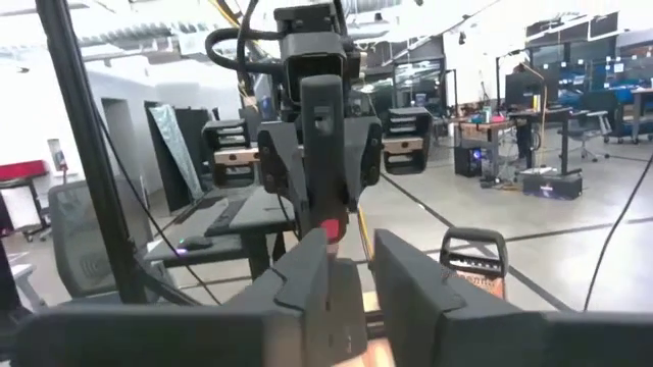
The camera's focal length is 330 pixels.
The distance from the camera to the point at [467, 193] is 181.5 inches.
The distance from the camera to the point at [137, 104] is 217.0 inches.
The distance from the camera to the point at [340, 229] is 9.0 inches.
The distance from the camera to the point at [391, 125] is 11.0 inches.
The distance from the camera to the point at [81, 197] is 68.3 inches.
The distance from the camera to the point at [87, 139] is 22.6 inches.
